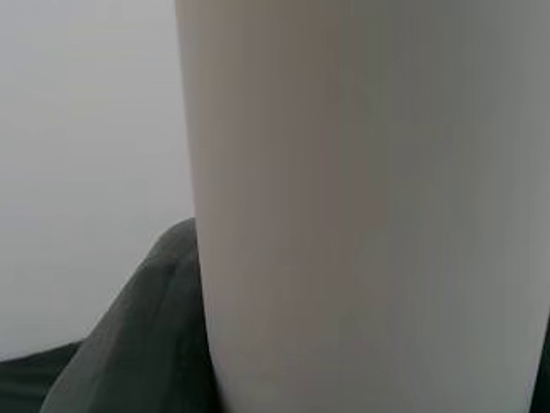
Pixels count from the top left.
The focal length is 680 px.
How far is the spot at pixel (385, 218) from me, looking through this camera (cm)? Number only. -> 5.2
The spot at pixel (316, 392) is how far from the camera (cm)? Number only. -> 5.7
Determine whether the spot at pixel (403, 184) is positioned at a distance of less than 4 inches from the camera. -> Yes.
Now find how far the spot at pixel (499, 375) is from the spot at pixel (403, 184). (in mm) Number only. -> 19
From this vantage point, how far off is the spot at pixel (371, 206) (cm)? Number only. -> 5.2
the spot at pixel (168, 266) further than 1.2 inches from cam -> Yes.
